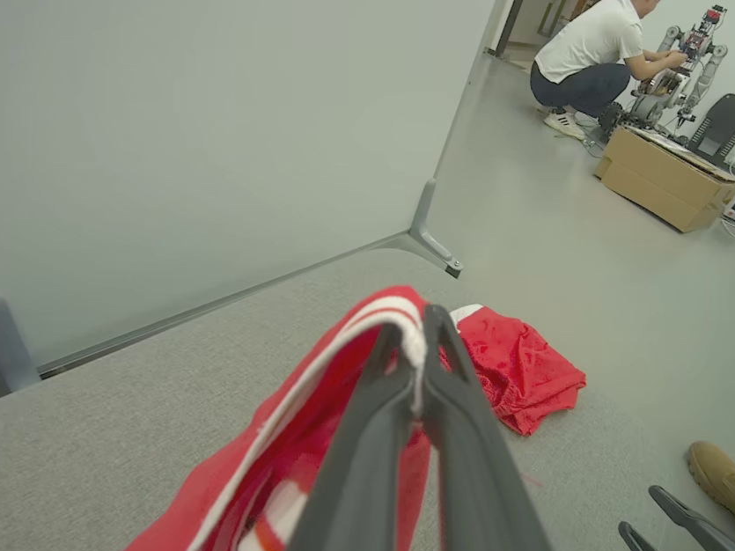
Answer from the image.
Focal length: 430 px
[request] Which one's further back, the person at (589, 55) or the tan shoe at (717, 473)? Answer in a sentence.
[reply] Of the person at (589, 55) and the tan shoe at (717, 473), the one with the larger depth is the person.
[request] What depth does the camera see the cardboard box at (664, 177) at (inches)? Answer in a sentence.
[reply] The cardboard box at (664, 177) has a depth from the camera of 86.8 inches.
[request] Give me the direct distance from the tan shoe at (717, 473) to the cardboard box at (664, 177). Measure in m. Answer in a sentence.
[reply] Measured point to point, the tan shoe at (717, 473) and the cardboard box at (664, 177) are 1.798 meters apart.
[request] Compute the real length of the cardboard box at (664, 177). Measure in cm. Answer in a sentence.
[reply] The true length of the cardboard box at (664, 177), not its pixel size, is 69.3 centimeters.
